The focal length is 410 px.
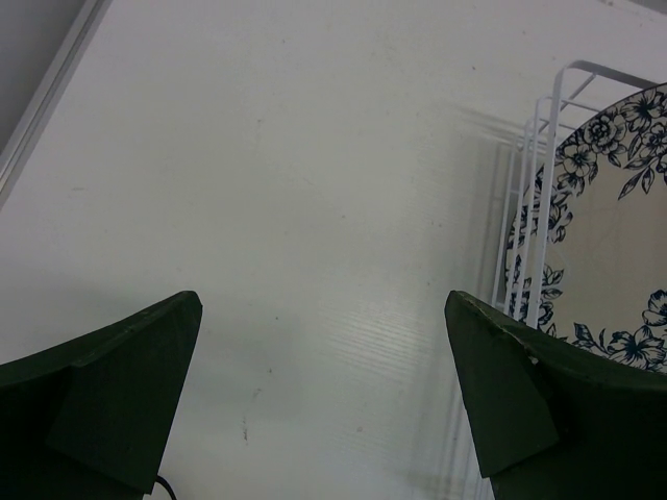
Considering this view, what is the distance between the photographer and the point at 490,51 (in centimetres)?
43.6

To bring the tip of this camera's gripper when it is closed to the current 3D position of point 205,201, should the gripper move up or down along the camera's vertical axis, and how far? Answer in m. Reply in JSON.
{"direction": "up", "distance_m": 0.065}

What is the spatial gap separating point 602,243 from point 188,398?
0.347 m

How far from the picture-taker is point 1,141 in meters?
0.371

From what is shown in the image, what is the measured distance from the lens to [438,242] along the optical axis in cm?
38.7

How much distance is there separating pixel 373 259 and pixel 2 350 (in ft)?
1.037

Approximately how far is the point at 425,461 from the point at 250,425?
153mm

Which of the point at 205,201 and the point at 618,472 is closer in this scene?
the point at 618,472

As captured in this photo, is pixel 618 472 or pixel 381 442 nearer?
pixel 618 472

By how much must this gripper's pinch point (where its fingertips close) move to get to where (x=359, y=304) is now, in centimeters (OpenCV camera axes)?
(2.6, 2.7, 21.7)

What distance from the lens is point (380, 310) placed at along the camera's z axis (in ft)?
1.206

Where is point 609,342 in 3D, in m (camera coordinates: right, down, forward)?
(0.185, 0.059, 0.273)

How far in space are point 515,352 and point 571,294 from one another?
0.263m

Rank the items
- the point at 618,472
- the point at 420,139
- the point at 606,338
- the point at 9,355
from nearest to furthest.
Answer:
the point at 618,472 → the point at 606,338 → the point at 9,355 → the point at 420,139

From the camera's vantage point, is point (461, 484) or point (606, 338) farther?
point (461, 484)

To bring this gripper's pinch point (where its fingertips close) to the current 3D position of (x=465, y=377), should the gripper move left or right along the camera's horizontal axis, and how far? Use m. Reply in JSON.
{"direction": "right", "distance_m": 0.047}

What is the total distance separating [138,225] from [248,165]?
111mm

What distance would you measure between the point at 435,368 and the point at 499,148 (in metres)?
0.230

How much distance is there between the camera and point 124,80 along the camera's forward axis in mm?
380

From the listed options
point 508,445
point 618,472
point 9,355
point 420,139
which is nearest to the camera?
point 618,472

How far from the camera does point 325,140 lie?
393 mm

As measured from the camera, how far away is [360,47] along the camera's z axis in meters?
0.417

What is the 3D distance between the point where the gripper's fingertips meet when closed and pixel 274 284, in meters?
0.217

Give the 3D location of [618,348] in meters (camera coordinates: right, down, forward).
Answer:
(0.186, 0.061, 0.265)

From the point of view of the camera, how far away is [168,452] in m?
0.325

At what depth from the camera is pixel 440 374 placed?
14.30 inches

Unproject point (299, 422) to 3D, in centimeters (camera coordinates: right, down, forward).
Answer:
(-3.1, 14.0, 34.1)
